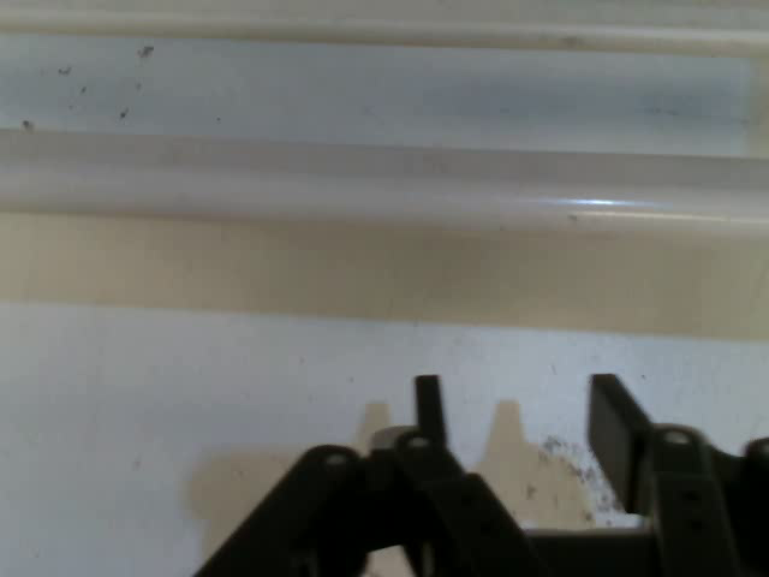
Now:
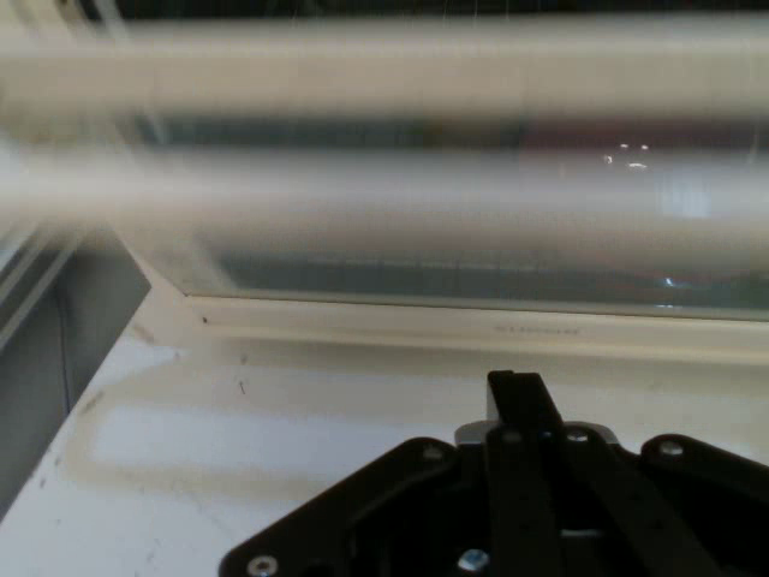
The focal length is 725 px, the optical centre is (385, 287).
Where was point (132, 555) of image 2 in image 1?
out of view
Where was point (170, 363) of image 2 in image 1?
out of view
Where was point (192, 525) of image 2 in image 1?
out of view
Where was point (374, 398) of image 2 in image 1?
out of view
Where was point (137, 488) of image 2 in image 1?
out of view
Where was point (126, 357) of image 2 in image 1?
out of view
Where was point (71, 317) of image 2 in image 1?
out of view
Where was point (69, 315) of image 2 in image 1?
out of view
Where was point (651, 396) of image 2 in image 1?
out of view
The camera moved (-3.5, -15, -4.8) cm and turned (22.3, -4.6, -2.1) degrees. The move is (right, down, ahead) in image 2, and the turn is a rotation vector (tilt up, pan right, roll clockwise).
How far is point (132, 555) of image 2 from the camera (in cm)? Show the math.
Match in image 1: out of view, so can't triangulate
Estimated depth ≈ 34.8 cm
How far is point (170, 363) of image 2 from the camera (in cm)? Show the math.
Match in image 1: out of view, so can't triangulate
Estimated depth ≈ 42.7 cm
